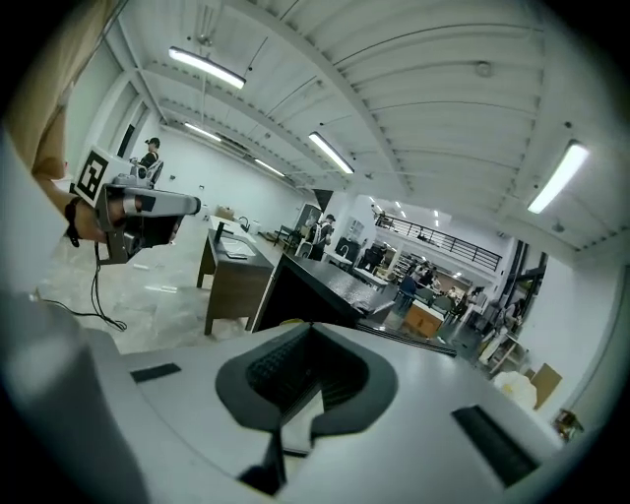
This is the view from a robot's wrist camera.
From the camera's point of view, is the surface at 185,179 or the surface at 366,157 farther away?
the surface at 185,179
For this image, determine the depth of the surface at 327,268.
approximately 0.65 m
So how far away from us is the surface at 393,186 in this picture?
approximately 3.07 m
